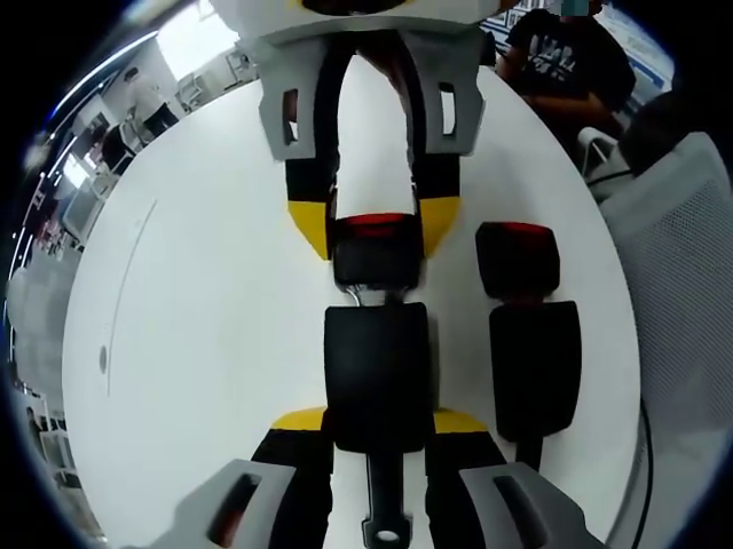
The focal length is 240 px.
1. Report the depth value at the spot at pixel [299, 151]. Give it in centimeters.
9.5
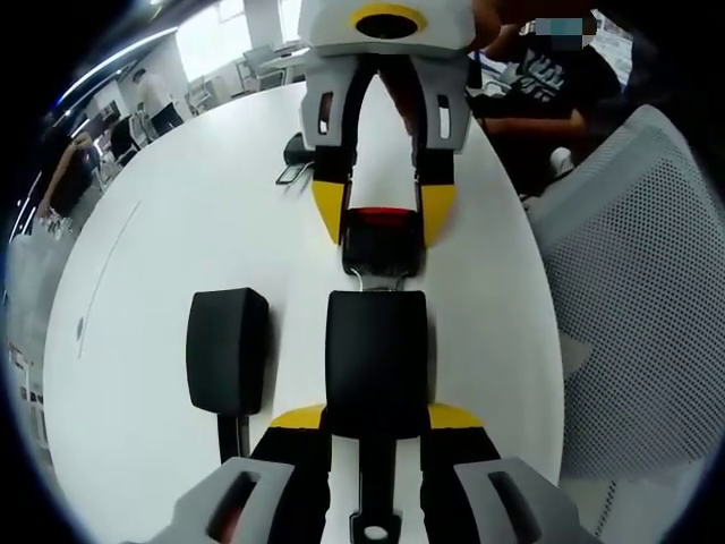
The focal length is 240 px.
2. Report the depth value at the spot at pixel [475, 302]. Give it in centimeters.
14.9
